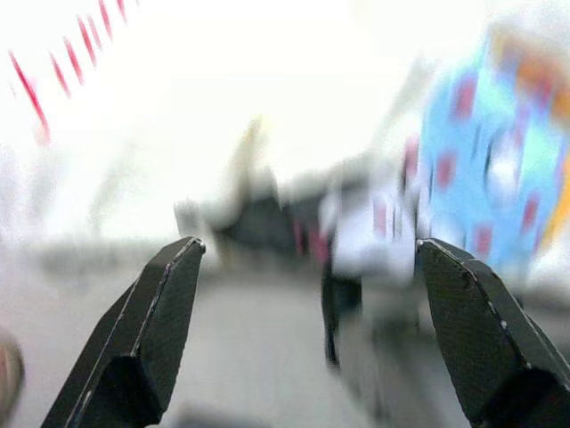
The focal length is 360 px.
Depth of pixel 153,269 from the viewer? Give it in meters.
0.085 m
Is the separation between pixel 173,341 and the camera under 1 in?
nope
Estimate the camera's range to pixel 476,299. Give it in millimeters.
80 mm
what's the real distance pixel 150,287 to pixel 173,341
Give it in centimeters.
1.4 cm
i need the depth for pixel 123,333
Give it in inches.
2.7 in
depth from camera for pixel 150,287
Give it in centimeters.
8.0 cm
